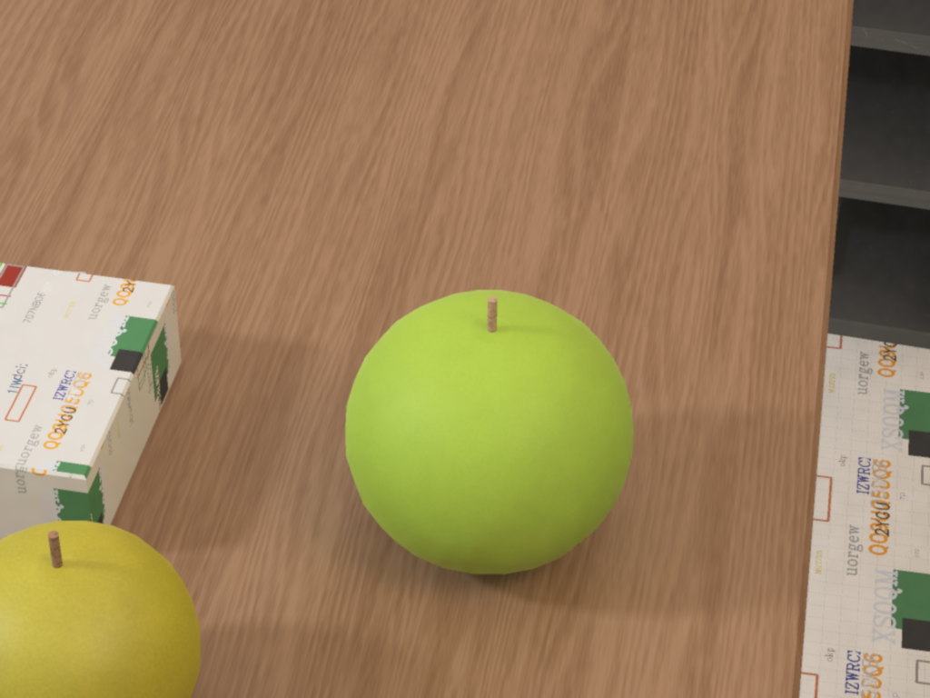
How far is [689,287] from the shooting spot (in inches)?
28.81

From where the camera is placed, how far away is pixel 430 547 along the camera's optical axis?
607mm

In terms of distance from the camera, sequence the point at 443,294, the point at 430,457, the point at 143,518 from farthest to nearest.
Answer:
the point at 443,294 > the point at 143,518 > the point at 430,457

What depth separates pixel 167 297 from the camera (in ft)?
2.220

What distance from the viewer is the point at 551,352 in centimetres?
60.0

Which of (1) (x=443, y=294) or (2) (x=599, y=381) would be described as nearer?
(2) (x=599, y=381)

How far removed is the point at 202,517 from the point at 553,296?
14.2cm

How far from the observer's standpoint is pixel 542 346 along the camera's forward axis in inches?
23.66

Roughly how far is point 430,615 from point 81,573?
0.110m

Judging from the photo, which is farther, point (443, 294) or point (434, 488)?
point (443, 294)

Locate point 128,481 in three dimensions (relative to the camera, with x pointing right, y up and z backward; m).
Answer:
(-0.096, -0.038, -0.660)

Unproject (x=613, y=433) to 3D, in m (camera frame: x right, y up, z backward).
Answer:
(0.039, -0.022, -0.605)

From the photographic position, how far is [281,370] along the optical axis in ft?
2.294

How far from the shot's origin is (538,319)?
1.999 ft

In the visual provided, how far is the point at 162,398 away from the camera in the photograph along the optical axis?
68.4 cm

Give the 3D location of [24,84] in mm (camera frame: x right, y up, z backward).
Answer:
(-155, 93, -814)

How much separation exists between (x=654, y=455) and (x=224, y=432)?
0.411 ft

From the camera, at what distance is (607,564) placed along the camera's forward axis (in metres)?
0.639

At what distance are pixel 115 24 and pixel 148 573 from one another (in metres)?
0.335

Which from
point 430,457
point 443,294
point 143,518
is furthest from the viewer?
point 443,294

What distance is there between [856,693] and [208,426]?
1.054m

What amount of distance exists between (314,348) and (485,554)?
0.127 metres

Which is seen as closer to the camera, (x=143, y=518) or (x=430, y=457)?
(x=430, y=457)
